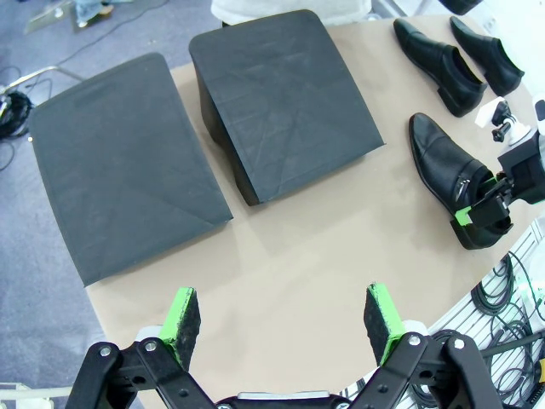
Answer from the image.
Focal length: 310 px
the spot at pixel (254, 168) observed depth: 15.4 inches
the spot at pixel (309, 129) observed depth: 16.3 inches
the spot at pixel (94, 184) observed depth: 13.3 inches
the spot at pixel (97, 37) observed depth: 59.1 inches
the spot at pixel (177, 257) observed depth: 16.3 inches
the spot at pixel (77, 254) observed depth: 12.8 inches
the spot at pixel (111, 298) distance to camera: 15.2 inches
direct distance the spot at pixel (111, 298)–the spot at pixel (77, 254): 3.7 inches
